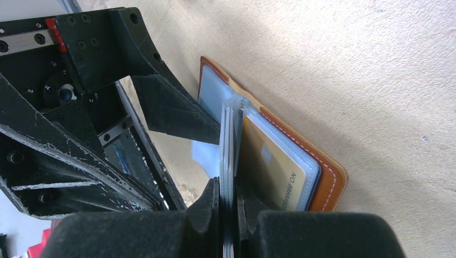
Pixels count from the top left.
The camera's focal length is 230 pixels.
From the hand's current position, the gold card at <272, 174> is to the right.
